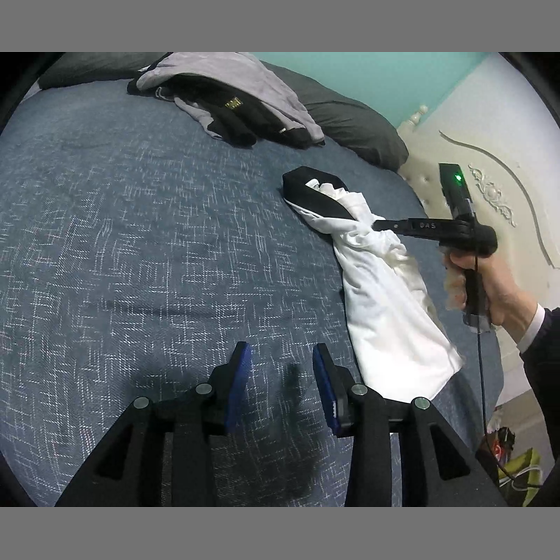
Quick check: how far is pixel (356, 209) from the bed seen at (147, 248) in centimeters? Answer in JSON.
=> {"estimate_cm": 27}
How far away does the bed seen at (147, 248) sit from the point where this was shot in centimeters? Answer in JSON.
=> {"estimate_cm": 13}
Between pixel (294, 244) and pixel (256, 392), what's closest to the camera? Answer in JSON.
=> {"estimate": "pixel (256, 392)"}
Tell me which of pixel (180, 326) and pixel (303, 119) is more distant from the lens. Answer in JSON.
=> {"estimate": "pixel (303, 119)"}
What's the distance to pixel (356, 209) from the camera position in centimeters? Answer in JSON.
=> {"estimate_cm": 28}
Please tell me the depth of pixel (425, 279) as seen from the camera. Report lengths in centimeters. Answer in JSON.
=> {"estimate_cm": 42}
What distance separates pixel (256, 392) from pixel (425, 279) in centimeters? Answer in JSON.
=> {"estimate_cm": 47}
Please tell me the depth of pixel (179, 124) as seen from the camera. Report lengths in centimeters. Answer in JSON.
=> {"estimate_cm": 25}
